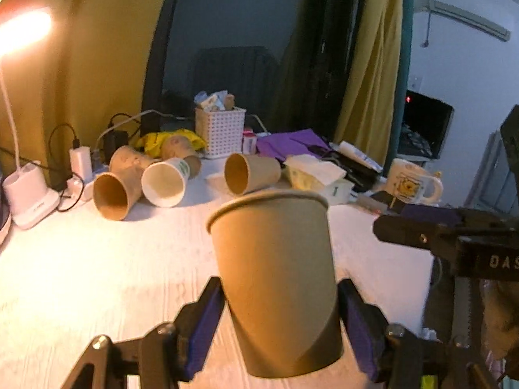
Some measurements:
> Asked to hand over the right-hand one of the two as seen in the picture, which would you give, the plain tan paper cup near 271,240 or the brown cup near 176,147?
The plain tan paper cup
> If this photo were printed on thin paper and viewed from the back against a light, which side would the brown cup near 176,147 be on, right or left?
Right
